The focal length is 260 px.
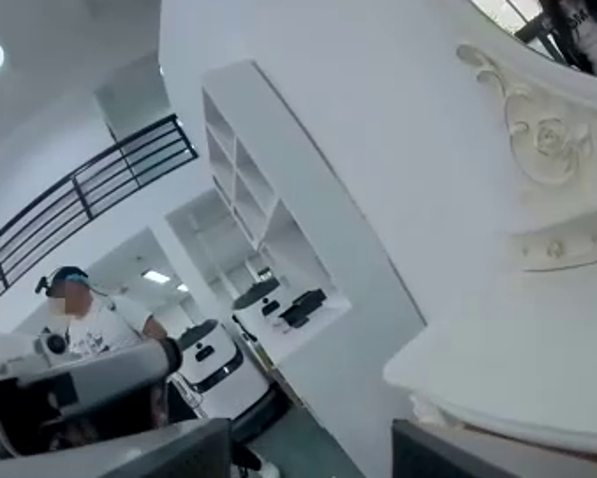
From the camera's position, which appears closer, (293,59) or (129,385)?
(129,385)

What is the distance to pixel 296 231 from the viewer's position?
1651 millimetres

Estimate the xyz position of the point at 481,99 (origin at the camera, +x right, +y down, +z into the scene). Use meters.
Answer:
(0.350, -0.287, 0.443)

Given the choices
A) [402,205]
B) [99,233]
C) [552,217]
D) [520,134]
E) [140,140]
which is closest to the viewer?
[552,217]

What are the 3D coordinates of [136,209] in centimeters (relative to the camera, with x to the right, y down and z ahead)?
(-185.8, -39.4, 285.5)

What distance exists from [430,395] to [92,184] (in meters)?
3.93

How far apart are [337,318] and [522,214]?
671mm

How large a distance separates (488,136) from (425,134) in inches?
6.59

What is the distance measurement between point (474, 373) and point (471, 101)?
0.51 metres

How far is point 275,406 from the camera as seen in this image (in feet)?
6.32

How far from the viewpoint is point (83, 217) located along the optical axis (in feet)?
9.20

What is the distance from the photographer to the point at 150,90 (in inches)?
152.53

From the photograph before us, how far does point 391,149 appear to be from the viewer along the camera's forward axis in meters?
0.74

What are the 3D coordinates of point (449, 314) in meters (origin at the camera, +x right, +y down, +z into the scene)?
(0.284, 0.134, 0.438)

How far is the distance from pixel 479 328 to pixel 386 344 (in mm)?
666

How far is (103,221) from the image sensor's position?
9.041ft

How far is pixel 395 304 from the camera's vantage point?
98.1 cm

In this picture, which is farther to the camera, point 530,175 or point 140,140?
point 140,140

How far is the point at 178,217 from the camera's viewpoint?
3178 millimetres

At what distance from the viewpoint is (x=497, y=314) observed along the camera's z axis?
343mm

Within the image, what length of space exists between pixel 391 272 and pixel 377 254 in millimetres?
91

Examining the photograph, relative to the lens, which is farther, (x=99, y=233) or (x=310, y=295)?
(x=99, y=233)

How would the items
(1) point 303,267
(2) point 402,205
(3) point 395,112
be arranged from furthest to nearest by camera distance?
(1) point 303,267 > (2) point 402,205 > (3) point 395,112
